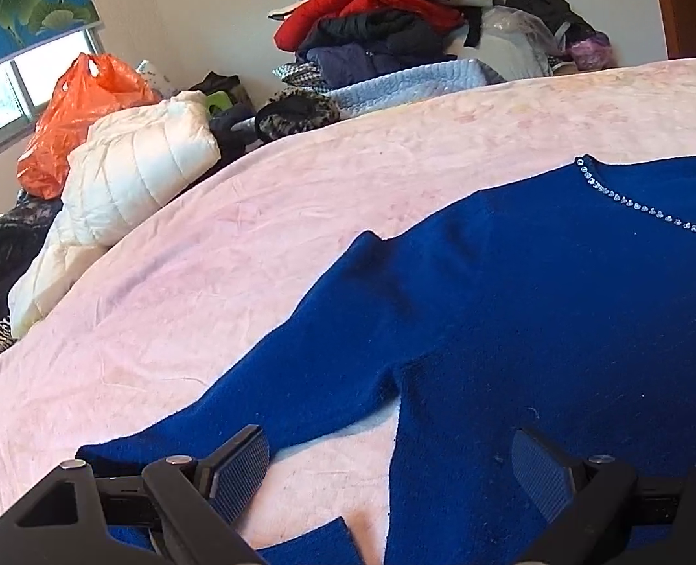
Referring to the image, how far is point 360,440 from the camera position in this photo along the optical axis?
213mm

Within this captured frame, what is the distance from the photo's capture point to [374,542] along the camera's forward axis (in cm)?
16.7

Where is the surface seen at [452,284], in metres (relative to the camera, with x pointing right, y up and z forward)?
(0.060, -0.001, 0.273)

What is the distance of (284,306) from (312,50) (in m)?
1.604

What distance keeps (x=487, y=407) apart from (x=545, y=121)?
0.383 meters

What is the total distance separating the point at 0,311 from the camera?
2.291ft

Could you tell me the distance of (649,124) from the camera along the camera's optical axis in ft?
1.272

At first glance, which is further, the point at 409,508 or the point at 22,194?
the point at 22,194

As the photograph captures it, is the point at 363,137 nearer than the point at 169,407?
No

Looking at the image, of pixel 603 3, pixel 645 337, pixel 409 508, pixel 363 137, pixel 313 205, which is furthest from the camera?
pixel 603 3

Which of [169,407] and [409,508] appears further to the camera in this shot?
[169,407]

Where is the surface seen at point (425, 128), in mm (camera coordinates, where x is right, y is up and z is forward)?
(91, 187, 557)

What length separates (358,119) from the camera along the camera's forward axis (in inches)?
27.86

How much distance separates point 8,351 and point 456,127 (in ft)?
1.981

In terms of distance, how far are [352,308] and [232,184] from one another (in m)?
0.410

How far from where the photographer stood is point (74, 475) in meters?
0.084

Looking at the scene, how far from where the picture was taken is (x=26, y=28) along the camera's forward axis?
65.81 inches

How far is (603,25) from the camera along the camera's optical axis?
5.867 ft

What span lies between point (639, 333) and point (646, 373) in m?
0.025

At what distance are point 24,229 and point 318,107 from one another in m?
0.598

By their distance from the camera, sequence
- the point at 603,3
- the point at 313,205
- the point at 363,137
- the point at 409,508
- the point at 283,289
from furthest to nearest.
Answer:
the point at 603,3
the point at 363,137
the point at 313,205
the point at 283,289
the point at 409,508

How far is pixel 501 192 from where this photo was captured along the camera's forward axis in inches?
13.34

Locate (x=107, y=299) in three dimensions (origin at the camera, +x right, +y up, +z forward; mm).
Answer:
(-258, -15, 471)
